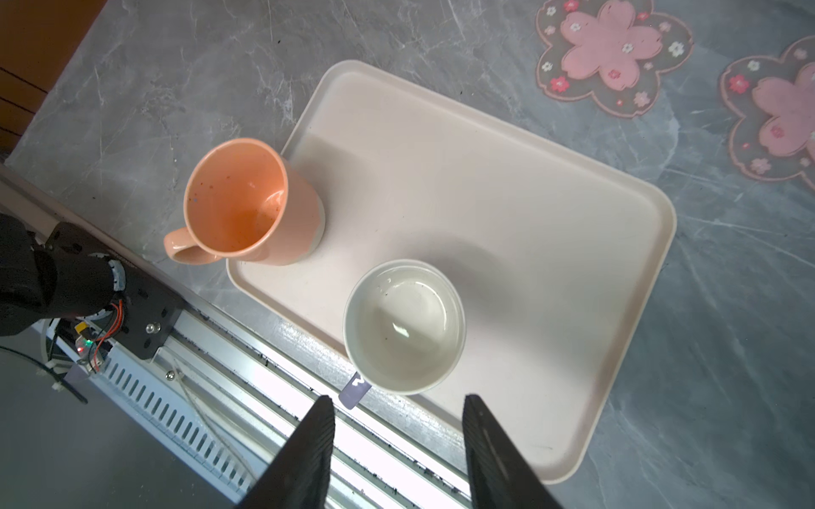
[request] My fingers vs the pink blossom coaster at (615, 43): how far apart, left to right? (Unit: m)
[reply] right: 0.235 m
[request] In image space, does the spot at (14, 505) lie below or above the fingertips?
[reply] below
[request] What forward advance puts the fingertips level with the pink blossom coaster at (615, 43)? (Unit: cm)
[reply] roughly 29.6 cm
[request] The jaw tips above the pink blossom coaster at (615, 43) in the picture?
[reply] no
